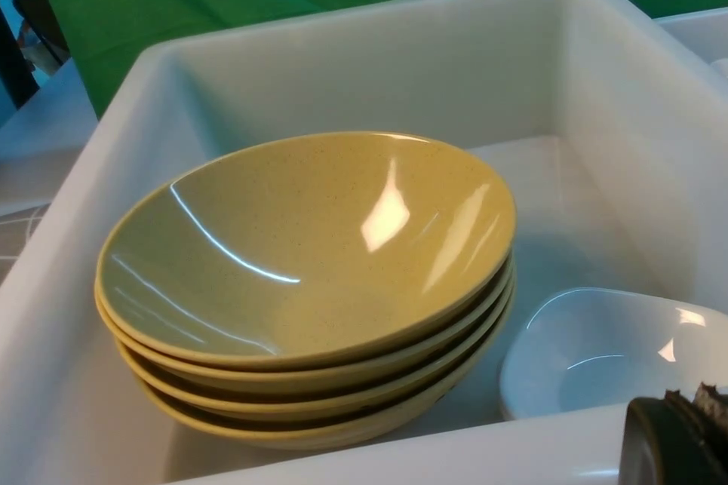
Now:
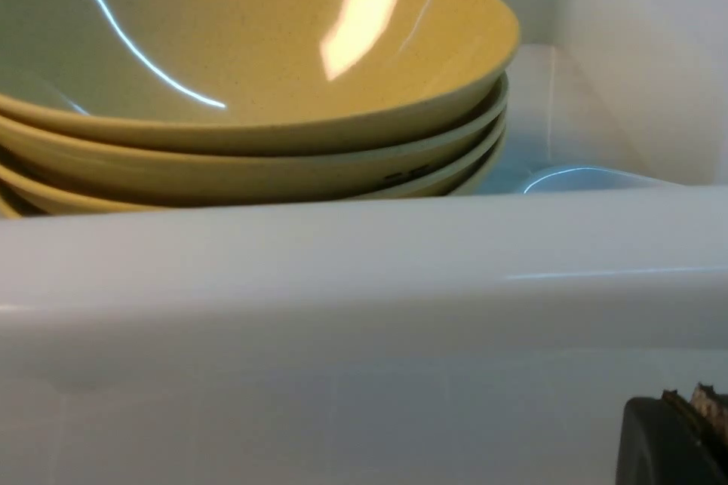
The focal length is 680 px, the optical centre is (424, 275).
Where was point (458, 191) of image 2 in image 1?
[480, 351]
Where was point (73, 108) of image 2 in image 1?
[190, 306]
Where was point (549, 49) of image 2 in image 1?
[552, 139]
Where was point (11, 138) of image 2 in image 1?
[174, 371]
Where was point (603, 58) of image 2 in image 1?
[595, 154]
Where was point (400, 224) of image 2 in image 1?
[442, 448]
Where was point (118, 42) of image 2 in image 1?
[211, 242]
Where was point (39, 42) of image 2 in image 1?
[160, 264]
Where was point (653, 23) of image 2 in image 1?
[629, 133]
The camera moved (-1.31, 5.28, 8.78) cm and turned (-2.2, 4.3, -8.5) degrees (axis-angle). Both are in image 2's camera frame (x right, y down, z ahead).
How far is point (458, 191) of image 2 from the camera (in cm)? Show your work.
Match in image 1: (480, 351)
Lens distortion: small
Corrected for the turn = (480, 351) rotated by (2.2, -4.3, 8.5) degrees = (419, 328)
Disparity in y = 328 - 191 = 137 px
Pixels from centre = 328 - 275 = 53 px
Depth = (focal length · move down - pixels from centre · move ahead) / disparity = (680 · 5.28 - 53 · 8.78) / 137 = (3590.4 - 465.34) / 137 = 3125.06 / 137 = 22.8 cm
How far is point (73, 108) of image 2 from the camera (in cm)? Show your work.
Match in image 1: (190, 306)
Lens distortion: small
Corrected for the turn = (190, 306) rotated by (2.2, -4.3, 8.5) degrees = (131, 241)
Disparity in y = 241 - 108 = 133 px
Pixels from centre = 241 - 275 = -34 px
Depth = (focal length · move down - pixels from centre · move ahead) / disparity = (680 · 5.28 - (-34) · 8.78) / 133 = (3590.4 - (-298.52)) / 133 = 3888.92 / 133 = 29.2 cm
